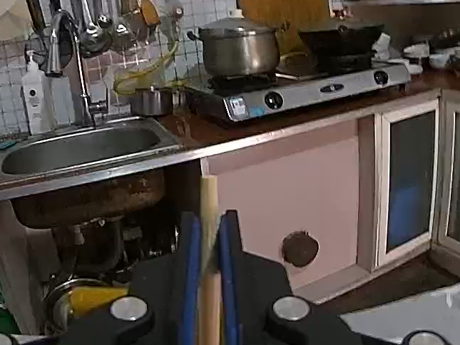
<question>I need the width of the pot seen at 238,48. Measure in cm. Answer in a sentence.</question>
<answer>The true width of the pot seen at 238,48 is 24 cm.</answer>
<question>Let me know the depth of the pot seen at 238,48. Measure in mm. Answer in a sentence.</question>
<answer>The depth of the pot seen at 238,48 is 1289 mm.</answer>
